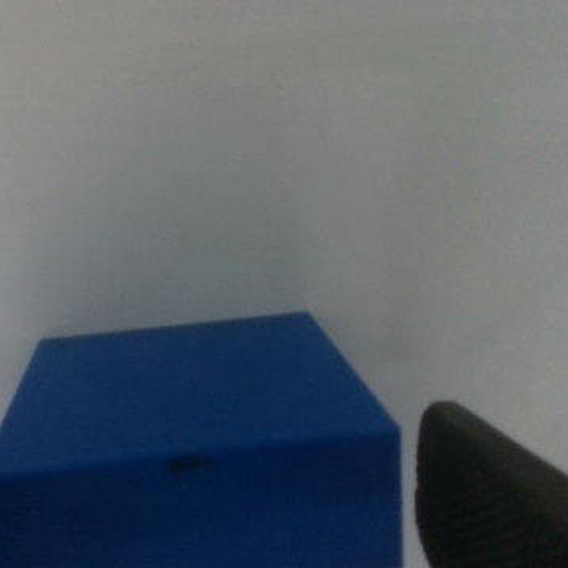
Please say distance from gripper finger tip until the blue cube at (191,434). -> About 0.025 meters
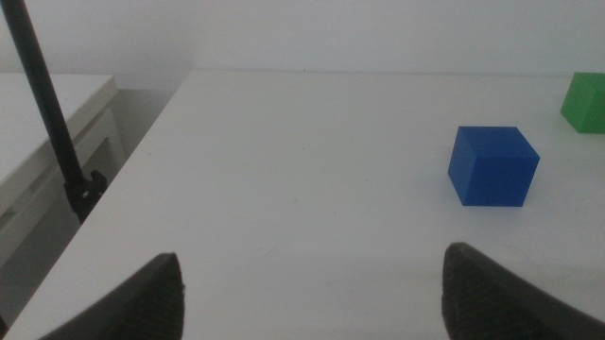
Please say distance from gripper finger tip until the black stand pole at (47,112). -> About 0.399 meters
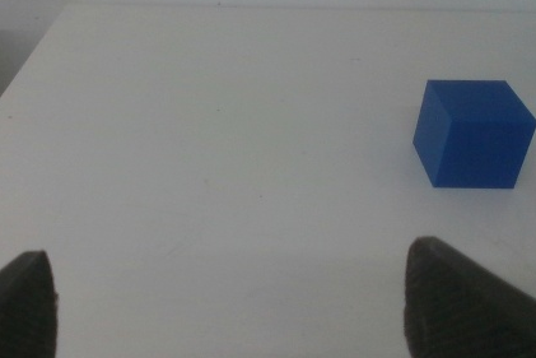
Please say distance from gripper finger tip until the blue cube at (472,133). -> About 0.262 meters
